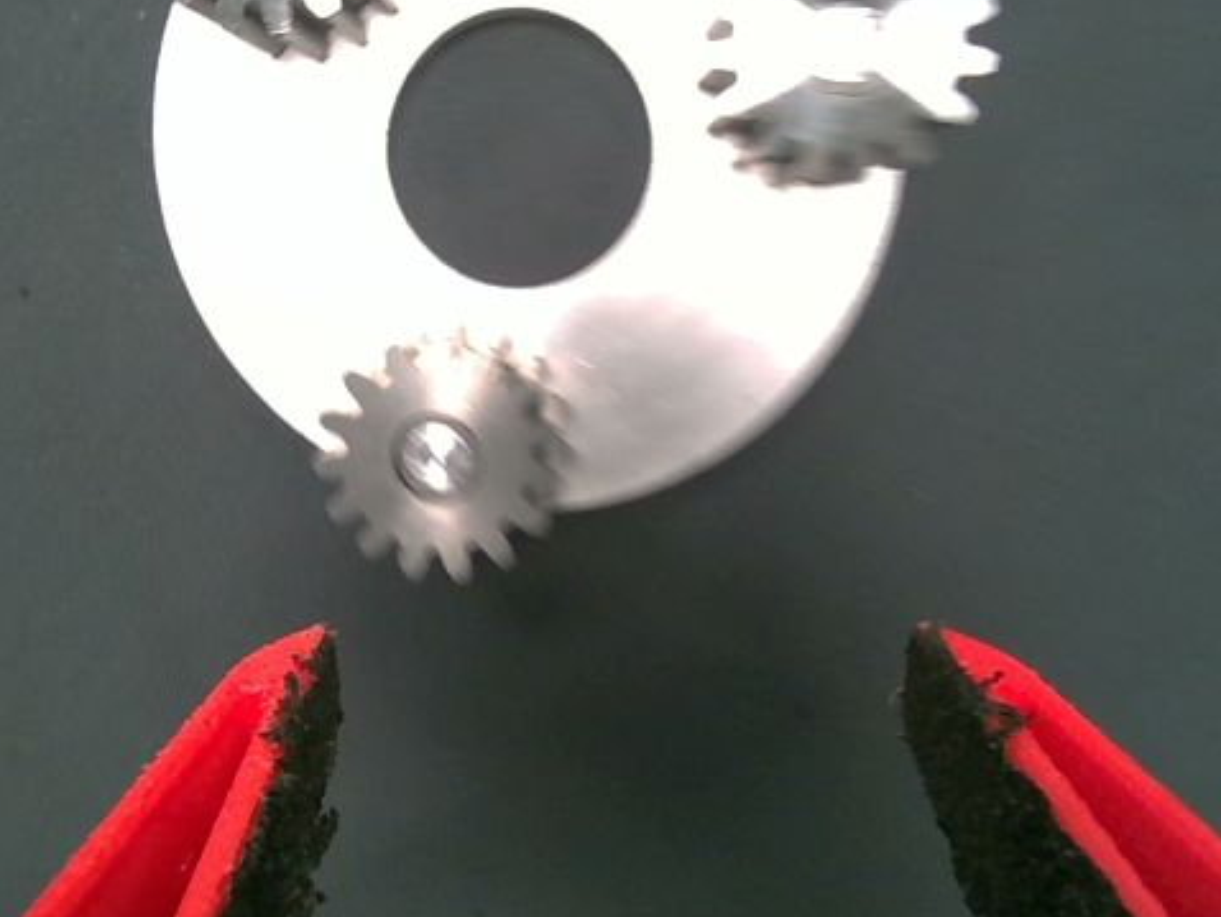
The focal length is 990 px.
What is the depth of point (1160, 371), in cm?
18.7
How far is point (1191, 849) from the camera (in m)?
0.063
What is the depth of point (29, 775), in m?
0.211
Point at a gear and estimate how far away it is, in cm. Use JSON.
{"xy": [453, 448], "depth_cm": 15.2}
